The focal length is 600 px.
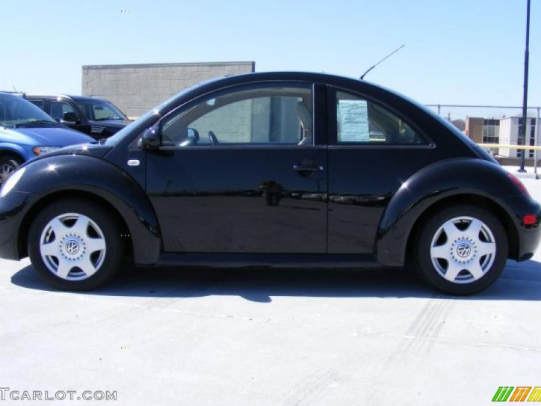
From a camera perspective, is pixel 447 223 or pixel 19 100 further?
pixel 19 100

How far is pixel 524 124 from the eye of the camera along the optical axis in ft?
55.4

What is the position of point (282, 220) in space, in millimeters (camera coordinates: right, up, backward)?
(90, -131, -4435)

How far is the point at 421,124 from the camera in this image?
4.60 m

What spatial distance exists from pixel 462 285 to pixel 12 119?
7.65m

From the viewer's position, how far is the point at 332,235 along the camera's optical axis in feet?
14.6

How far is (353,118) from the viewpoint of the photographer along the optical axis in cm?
462

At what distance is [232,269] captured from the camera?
533 centimetres

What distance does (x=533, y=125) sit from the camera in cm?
1812

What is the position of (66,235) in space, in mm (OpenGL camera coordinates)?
(-1510, -244, -4487)

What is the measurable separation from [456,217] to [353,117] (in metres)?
1.08

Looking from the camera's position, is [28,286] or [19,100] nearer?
[28,286]

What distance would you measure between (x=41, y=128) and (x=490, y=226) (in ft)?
24.2

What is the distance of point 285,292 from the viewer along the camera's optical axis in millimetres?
4698

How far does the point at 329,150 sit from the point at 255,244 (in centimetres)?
88

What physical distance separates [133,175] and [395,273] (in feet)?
7.89

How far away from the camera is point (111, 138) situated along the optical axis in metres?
4.75

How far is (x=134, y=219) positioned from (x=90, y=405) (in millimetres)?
1724

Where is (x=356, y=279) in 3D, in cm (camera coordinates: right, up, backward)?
(73, -64, -511)

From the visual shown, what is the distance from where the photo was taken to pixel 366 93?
15.2 ft
